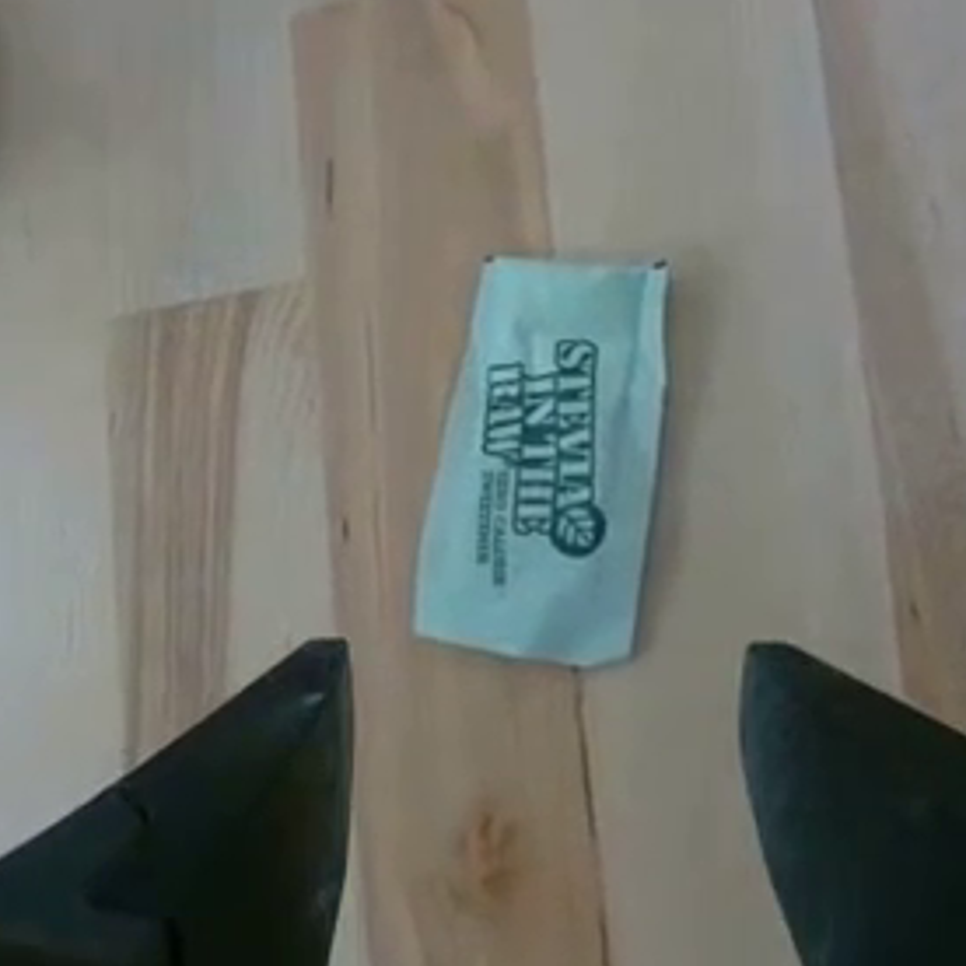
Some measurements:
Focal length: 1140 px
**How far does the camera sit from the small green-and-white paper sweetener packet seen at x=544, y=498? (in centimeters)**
17 centimeters

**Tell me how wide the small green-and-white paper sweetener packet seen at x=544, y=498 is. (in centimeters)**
3 centimeters

